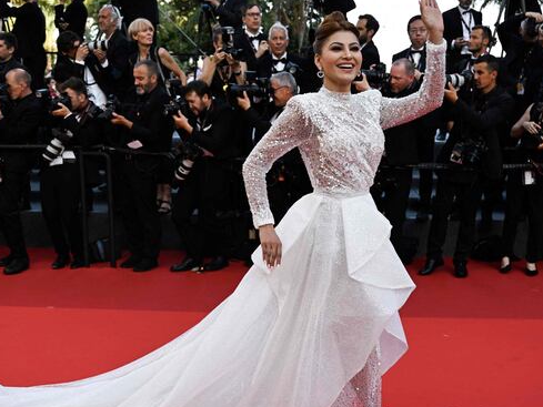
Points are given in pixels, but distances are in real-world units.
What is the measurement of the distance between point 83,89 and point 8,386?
341 centimetres

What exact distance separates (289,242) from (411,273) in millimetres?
3640

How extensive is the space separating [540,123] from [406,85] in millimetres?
1169

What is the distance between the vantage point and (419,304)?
18.4ft

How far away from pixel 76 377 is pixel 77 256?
111 inches

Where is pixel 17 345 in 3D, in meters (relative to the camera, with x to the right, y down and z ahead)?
(-1.52, 0.85, 4.66)

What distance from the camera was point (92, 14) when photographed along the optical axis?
988 inches

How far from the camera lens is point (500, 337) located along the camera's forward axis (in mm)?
4813

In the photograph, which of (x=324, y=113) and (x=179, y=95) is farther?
(x=179, y=95)

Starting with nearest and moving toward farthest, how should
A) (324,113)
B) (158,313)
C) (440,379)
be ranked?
(324,113) → (440,379) → (158,313)

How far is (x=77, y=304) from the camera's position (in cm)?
562

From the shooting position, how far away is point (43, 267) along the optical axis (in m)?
6.74

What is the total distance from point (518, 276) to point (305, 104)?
3948 mm

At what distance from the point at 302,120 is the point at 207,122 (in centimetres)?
360

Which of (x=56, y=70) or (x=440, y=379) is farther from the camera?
(x=56, y=70)

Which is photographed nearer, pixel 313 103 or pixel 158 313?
pixel 313 103

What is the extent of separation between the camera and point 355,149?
9.92 ft

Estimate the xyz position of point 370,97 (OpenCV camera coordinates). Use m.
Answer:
(0.39, -0.42, 3.13)

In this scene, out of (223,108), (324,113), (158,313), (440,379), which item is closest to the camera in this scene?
(324,113)

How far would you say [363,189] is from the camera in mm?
3098

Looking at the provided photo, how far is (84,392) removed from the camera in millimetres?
3420

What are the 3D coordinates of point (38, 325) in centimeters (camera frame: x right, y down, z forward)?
(-151, 79, 507)

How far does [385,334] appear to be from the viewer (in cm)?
311
